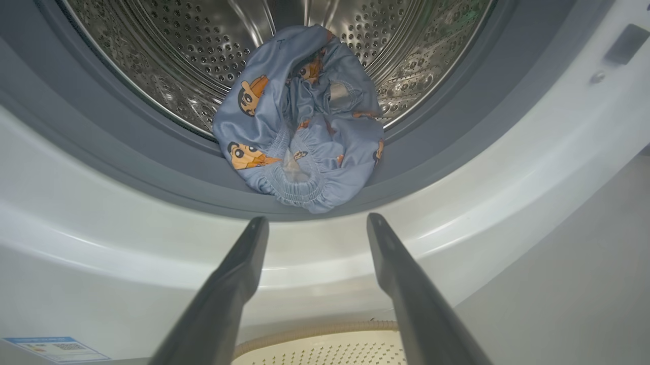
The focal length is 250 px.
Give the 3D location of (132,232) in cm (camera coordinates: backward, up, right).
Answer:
(-18.0, -4.2, -14.1)

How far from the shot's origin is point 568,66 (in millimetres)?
151

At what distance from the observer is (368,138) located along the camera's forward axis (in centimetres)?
20.8

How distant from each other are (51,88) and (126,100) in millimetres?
59

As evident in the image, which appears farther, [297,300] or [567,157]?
[297,300]

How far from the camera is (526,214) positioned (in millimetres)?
229

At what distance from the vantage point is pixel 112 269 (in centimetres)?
18.4

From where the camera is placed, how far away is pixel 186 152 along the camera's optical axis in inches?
7.56

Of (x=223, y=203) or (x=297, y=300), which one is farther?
(x=297, y=300)

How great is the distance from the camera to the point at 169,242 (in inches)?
7.67

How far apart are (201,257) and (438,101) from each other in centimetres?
24.8

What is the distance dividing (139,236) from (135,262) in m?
0.027

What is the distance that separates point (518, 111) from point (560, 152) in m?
0.071

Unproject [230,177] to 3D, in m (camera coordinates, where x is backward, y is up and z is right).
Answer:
(-0.200, 0.000, -0.074)

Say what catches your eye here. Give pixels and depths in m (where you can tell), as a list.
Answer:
- perforated steel drum (177, 50)
- blue label sticker (51, 348)
- grey rubber gasket (126, 157): 0.144 m

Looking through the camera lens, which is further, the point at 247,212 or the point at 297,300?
the point at 297,300

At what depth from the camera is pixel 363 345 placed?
332mm

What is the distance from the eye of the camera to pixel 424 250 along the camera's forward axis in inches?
9.75
